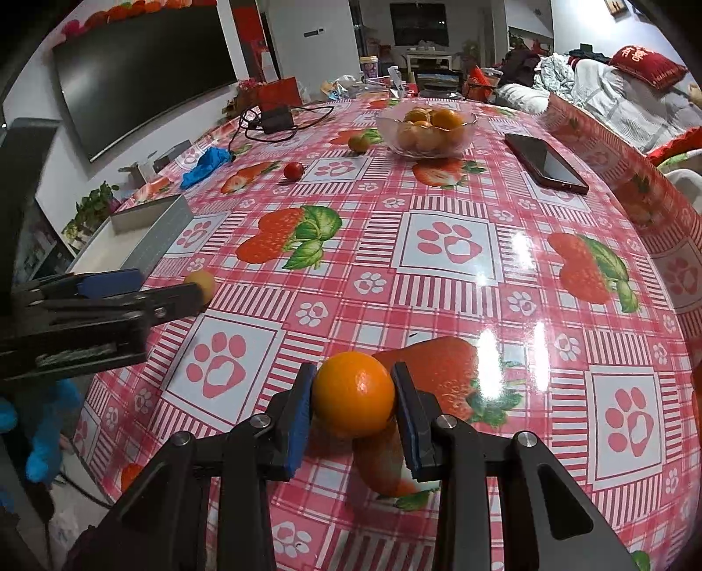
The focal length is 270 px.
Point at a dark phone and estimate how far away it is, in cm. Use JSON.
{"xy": [537, 155], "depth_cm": 25.1}
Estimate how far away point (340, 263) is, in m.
0.182
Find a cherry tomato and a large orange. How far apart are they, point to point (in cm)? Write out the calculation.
Cherry tomato: pixel (293, 171), depth ≈ 26.9 cm
Large orange: pixel (352, 387), depth ≈ 9.3 cm
Difference in the image plane ≈ 18.5 cm
Depth difference = 26.9 - 9.3 = 17.6 cm
Distance = sqrt(difference in the image plane^2 + depth difference^2) = sqrt(18.5^2 + 17.6^2) = 25.5 cm
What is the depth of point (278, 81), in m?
1.933
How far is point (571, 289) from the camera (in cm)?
14.0
